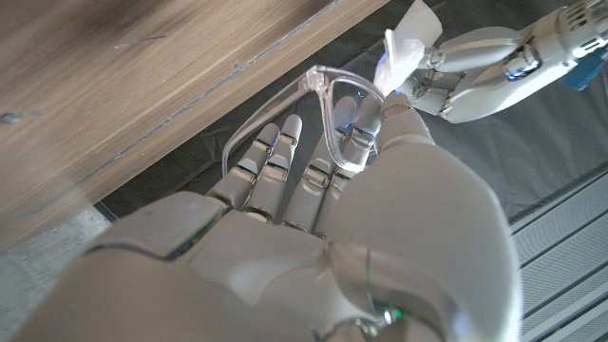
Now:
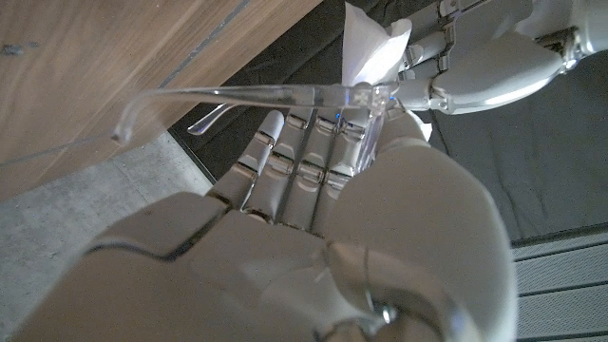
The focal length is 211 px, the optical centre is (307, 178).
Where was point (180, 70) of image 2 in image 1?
[146, 136]
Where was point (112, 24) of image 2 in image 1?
[119, 94]
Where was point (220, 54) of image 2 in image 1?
[188, 121]
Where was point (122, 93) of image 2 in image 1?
[78, 162]
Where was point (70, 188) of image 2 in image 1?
out of view
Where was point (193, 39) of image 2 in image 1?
[174, 108]
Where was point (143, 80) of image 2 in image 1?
[109, 147]
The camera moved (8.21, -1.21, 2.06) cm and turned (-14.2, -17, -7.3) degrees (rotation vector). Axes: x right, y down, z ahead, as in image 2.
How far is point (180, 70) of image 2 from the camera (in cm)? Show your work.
Same point in image 1: (146, 136)
Lens distortion: small, but non-square pixels can throw off triangulation
Estimated depth ≈ 38.2 cm
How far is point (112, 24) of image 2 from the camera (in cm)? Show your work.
Same point in image 1: (119, 94)
Lens distortion: small, but non-square pixels can throw off triangulation
Estimated depth ≈ 20.5 cm
